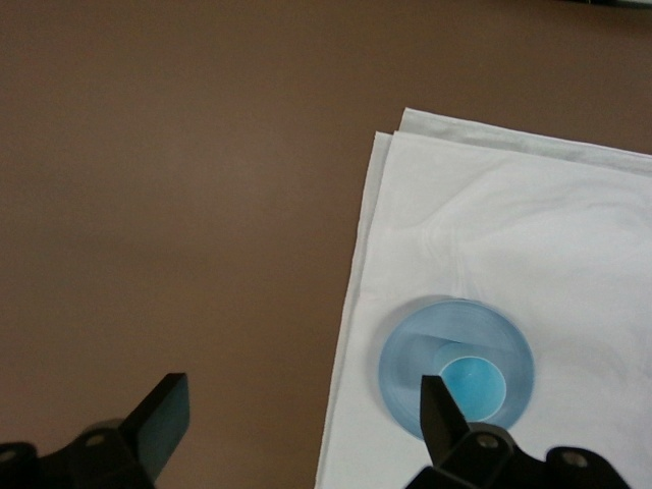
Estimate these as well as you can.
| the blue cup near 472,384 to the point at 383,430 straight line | 141 mm |
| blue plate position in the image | 408,356 |
